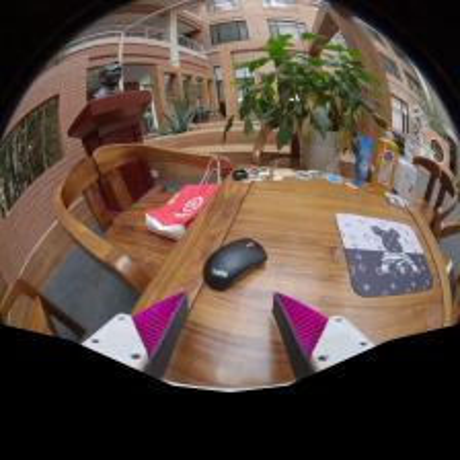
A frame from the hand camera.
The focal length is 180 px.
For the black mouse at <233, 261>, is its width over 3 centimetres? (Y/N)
Y.

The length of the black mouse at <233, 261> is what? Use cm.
8.8 centimetres.

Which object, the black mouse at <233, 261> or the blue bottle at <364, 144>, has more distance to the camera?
The blue bottle.

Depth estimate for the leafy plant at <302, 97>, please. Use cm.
64.8 centimetres.

